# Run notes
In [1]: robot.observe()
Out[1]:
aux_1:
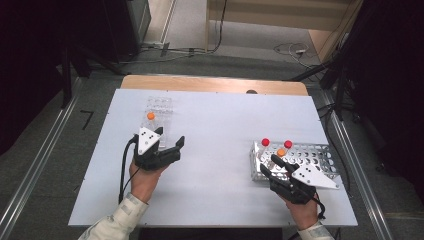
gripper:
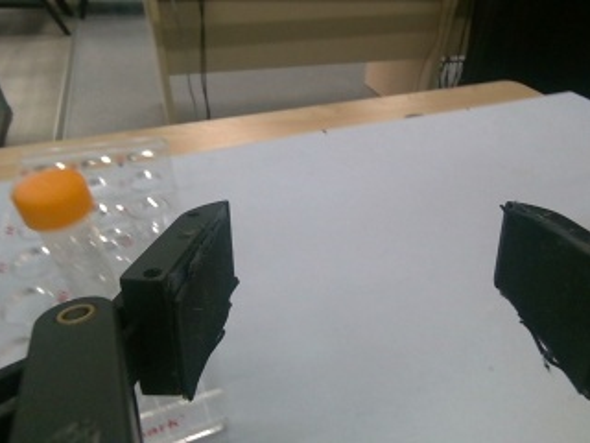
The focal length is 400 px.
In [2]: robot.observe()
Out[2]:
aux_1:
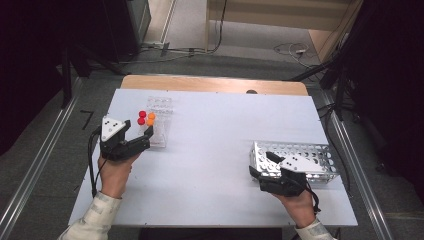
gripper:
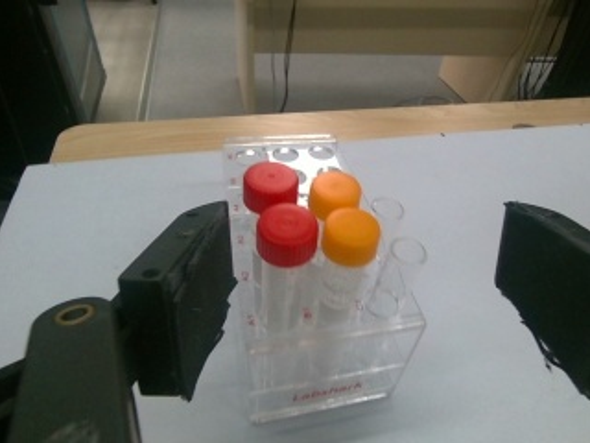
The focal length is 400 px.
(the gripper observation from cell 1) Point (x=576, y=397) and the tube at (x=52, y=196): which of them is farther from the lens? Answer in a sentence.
Of point (x=576, y=397) and the tube at (x=52, y=196), the camera is farther from point (x=576, y=397).
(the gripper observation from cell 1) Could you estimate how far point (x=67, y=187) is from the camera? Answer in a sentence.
The image puts point (x=67, y=187) at a depth of 13.1 cm.
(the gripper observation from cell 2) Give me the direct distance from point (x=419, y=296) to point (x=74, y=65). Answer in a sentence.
The actual distance between point (x=419, y=296) and point (x=74, y=65) is close to 152.3 cm.
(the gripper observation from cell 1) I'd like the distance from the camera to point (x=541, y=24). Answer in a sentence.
The camera's distance to point (x=541, y=24) comes out to 116.2 cm.
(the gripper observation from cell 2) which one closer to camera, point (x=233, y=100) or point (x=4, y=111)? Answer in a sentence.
Of point (x=233, y=100) and point (x=4, y=111), the shallower in depth is point (x=4, y=111).
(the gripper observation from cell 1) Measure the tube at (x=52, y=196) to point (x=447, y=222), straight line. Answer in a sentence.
The direct distance between the tube at (x=52, y=196) and point (x=447, y=222) works out to 27.2 cm.
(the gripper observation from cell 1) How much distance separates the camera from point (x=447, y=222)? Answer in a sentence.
Seen from the camera, point (x=447, y=222) lies at a depth of 31.5 cm.
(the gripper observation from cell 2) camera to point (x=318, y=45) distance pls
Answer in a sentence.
As far as I can tell, point (x=318, y=45) is 148.2 cm from the camera.
